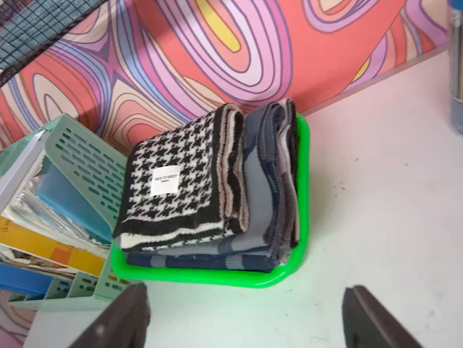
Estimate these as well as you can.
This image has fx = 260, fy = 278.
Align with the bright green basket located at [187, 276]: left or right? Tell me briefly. Looks like left.
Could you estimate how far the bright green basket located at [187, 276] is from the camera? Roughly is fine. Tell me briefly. That's 37 cm.
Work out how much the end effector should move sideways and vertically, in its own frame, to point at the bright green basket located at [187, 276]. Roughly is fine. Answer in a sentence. Move the gripper 9 cm to the left and 22 cm down.
